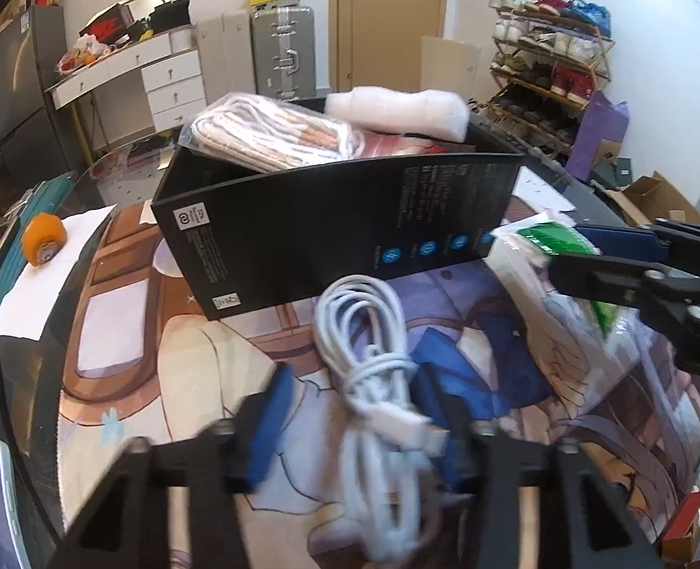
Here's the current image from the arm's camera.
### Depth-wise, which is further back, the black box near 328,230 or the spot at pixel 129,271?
the spot at pixel 129,271

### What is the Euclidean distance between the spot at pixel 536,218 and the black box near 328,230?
10.8 cm

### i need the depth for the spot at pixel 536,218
13.5 cm

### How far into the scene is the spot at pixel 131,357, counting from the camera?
13.0 cm

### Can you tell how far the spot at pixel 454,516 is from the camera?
8.7 cm

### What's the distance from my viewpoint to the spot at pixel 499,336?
14.4 cm

